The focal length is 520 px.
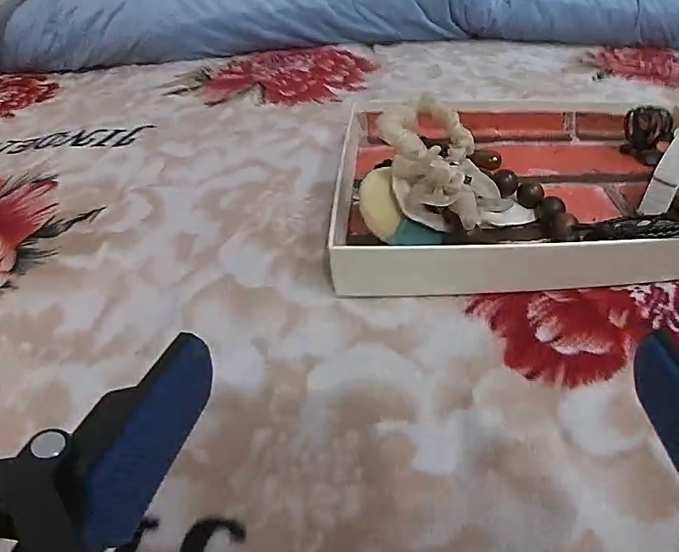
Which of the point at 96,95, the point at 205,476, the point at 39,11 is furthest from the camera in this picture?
the point at 39,11

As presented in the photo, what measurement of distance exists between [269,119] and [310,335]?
12.96 inches

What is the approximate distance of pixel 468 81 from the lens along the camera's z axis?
0.587 metres

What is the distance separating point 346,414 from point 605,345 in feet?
0.448

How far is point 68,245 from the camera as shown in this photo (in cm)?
35.4

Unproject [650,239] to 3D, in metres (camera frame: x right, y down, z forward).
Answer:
(0.180, -0.017, 0.263)

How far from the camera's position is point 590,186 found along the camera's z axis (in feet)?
1.189

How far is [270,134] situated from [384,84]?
19.2 cm

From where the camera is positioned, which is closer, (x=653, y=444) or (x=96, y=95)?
(x=653, y=444)

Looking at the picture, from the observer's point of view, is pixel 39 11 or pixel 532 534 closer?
pixel 532 534

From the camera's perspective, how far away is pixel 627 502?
0.172 m

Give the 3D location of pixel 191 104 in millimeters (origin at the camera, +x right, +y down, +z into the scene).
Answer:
(-189, -205, 601)

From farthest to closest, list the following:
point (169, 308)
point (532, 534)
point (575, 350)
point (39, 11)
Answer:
point (39, 11) → point (169, 308) → point (575, 350) → point (532, 534)

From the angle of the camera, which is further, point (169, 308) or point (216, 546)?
point (169, 308)

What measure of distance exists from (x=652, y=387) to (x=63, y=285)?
1.105 ft

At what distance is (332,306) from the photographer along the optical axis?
28.6cm

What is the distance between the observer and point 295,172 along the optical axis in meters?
0.418

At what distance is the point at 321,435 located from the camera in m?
0.222

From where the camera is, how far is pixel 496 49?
2.323ft

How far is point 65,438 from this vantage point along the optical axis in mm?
76

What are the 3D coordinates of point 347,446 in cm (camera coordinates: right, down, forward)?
(0.1, 7.4, 21.7)

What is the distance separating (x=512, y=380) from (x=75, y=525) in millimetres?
212

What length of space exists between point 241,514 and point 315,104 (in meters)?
0.465
